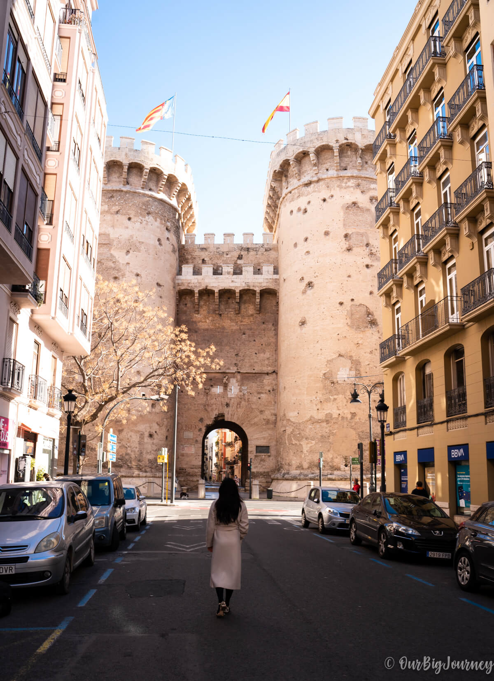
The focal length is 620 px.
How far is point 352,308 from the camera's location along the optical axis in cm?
4053

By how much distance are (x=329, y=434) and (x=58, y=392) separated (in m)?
19.1

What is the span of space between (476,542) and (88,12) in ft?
92.1

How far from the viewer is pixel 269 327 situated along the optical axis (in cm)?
4656

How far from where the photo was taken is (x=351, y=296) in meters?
40.7

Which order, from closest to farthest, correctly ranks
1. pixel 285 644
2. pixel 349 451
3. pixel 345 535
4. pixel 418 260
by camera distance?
pixel 285 644 → pixel 345 535 → pixel 418 260 → pixel 349 451

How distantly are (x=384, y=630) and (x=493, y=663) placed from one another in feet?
4.39

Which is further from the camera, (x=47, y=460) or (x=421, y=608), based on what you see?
(x=47, y=460)

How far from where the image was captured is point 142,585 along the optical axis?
9.27 metres

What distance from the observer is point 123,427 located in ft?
134

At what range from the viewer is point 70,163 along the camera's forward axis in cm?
2356

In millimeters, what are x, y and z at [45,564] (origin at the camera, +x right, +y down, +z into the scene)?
(-2621, 2910, 8062)

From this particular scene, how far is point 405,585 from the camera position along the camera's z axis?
9742mm

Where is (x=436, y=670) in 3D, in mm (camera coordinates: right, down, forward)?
(1638, 2840, 5344)

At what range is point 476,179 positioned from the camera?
1856 centimetres

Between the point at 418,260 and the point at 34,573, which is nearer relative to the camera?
the point at 34,573

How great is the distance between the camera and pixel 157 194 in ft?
148

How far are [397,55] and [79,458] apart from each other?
21.6 meters

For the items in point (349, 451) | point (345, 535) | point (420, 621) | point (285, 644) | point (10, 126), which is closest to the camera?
point (285, 644)

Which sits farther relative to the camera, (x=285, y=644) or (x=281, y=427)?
(x=281, y=427)

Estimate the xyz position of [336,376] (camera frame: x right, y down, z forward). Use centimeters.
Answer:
(576, 231, 3972)

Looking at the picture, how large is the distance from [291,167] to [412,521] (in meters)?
35.5

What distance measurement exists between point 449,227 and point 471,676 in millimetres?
16498
